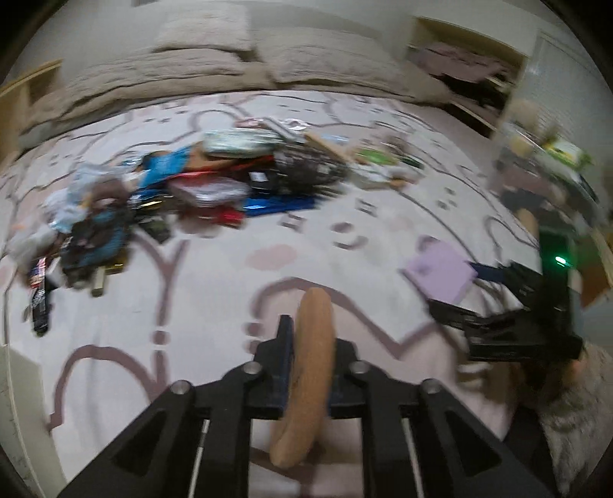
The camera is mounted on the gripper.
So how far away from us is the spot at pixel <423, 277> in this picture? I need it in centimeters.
~22.4 centimeters
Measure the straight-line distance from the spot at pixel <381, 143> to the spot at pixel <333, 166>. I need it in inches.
~10.3 inches
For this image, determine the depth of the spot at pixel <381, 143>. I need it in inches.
~17.7 inches
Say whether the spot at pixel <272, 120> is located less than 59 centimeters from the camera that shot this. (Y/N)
Y
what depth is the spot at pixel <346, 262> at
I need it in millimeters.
~227 millimeters
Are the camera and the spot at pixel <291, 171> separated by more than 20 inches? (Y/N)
N
